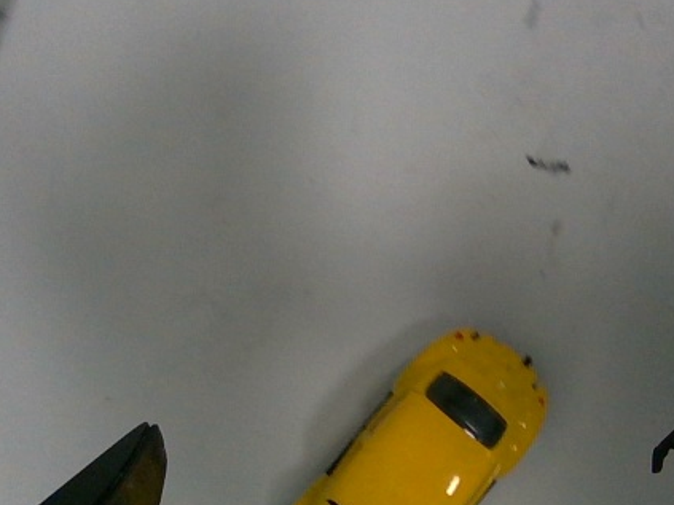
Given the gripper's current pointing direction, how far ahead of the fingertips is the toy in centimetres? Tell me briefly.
About 5.2 cm along the axis.
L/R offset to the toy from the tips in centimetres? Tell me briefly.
0.9 cm to the right, approximately.
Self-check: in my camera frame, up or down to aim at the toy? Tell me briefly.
The answer is down.
